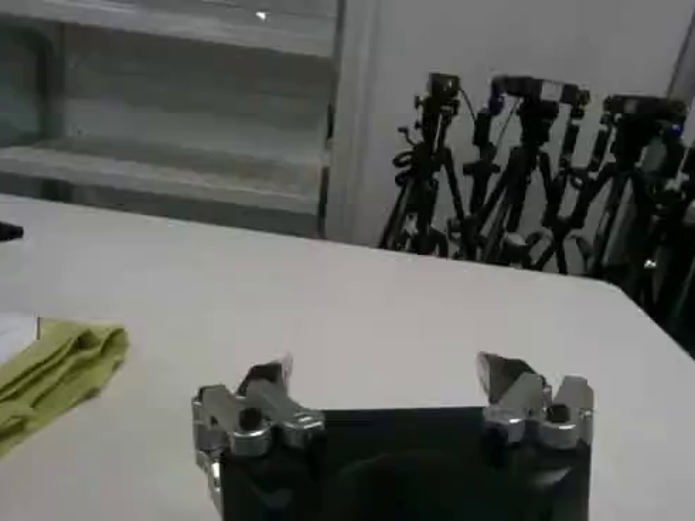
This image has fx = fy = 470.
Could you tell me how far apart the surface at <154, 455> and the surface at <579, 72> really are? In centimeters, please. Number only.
170.2
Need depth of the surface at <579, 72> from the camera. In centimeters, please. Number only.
153.1
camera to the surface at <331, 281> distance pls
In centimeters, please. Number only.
58.4
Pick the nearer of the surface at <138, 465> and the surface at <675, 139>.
surface at <138, 465>
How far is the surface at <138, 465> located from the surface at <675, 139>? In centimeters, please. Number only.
127.0
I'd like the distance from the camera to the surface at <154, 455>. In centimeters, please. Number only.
30.2
